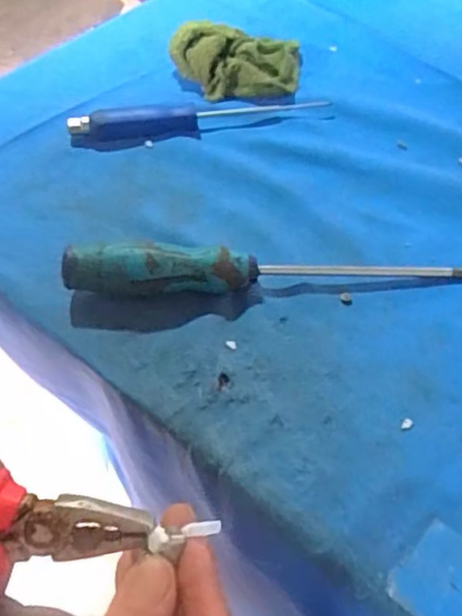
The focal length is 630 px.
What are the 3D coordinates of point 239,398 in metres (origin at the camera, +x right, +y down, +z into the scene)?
(0.005, 0.047, 0.338)

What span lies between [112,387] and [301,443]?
105 mm

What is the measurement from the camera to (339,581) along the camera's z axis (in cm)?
29.0

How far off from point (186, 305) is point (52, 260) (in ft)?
0.301

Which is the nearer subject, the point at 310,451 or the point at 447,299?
the point at 310,451

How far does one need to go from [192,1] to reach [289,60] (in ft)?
0.460

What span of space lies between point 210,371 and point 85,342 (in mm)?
73

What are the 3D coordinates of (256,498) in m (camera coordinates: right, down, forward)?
(0.013, 0.090, 0.310)

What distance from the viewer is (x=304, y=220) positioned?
406 millimetres

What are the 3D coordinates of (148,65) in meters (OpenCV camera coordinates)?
(-0.068, -0.201, 0.514)

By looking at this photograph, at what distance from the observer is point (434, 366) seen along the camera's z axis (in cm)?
34.6

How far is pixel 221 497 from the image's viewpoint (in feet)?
1.061

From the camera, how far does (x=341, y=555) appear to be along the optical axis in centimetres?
29.1

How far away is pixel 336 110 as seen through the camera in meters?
0.473

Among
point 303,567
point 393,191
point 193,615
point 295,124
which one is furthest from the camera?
point 295,124

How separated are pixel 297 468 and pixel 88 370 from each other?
0.415 ft

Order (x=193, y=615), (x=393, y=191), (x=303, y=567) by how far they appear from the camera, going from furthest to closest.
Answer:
1. (x=393, y=191)
2. (x=303, y=567)
3. (x=193, y=615)

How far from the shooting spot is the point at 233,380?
342 mm

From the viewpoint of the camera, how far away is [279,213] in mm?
412

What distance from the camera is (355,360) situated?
350 millimetres

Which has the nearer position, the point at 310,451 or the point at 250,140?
the point at 310,451

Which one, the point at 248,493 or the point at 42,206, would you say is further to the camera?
the point at 42,206

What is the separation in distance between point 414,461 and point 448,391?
4.6cm
